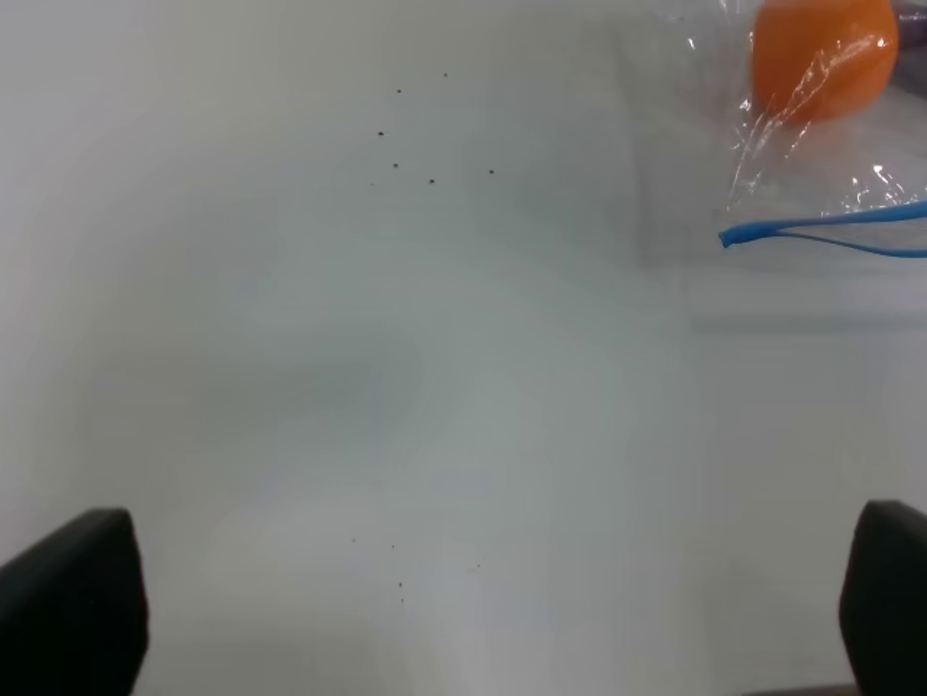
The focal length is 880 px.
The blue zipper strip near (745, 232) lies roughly 39.4cm from the fingertips.
